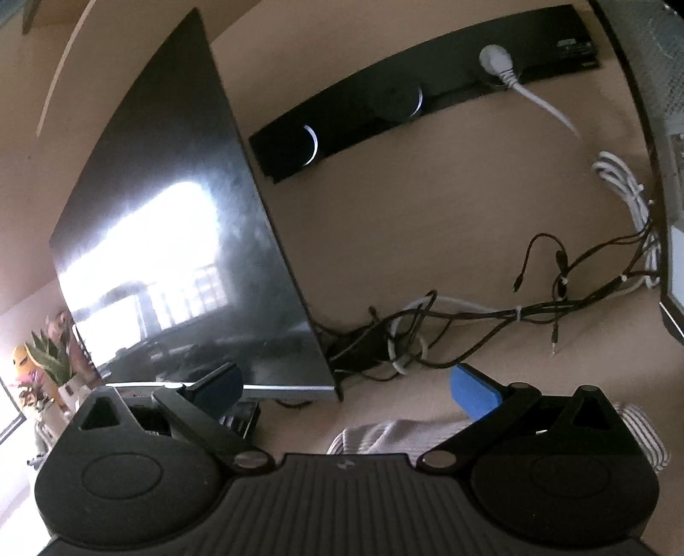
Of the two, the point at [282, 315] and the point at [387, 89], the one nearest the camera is the point at [282, 315].
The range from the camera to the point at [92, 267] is 0.452 metres.
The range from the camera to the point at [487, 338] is 0.367 metres.
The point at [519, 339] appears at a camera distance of 0.361 metres.
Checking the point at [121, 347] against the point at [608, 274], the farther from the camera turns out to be the point at [121, 347].
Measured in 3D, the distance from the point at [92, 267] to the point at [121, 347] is 0.163 metres.
